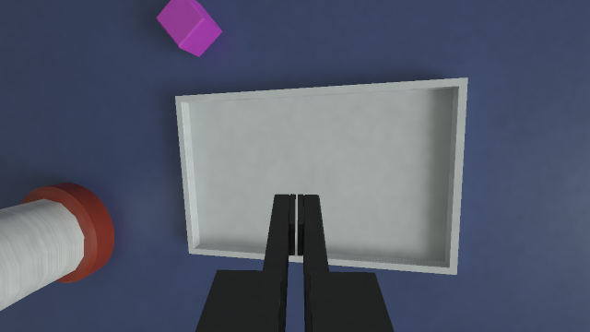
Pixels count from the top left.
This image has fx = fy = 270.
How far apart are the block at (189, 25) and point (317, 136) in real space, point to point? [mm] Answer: Looks like 112 millimetres.
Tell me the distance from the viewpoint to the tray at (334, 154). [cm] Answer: Estimated at 19.0 centimetres.
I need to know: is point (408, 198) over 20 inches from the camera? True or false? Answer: false
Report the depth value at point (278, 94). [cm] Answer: About 18.3 centimetres.
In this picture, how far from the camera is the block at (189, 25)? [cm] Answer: It's 17.6 centimetres away.
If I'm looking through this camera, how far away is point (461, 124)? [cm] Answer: 16.2 centimetres, roughly.
